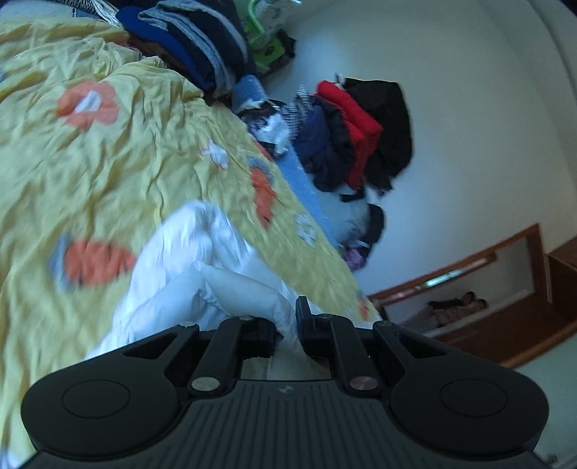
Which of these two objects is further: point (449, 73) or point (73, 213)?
point (449, 73)

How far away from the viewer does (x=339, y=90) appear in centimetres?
151.5

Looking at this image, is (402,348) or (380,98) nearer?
(402,348)

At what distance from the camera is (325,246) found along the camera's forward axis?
30.70 inches

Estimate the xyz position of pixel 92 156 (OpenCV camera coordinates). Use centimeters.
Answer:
(-20.5, -8.8, 22.2)

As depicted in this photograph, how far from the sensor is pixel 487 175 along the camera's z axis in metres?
1.699

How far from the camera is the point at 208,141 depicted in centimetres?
42.7

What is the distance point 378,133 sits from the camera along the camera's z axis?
4.666 feet

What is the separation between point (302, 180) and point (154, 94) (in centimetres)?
55.7

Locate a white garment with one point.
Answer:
(202, 274)

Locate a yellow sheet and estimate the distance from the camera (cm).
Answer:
(108, 162), 24.1 cm

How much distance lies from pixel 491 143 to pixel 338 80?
4.454ft

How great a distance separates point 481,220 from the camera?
1803mm

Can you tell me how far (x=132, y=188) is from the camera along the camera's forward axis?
10.61 inches

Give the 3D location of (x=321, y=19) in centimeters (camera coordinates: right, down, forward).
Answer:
(34.6, -209.8, 191.2)

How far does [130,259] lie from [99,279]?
44 mm

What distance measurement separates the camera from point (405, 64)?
1.757 meters

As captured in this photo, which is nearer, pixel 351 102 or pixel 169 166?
pixel 169 166

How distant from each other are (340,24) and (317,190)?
172.4 centimetres

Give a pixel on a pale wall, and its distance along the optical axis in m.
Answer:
[469,108], 1.638 m
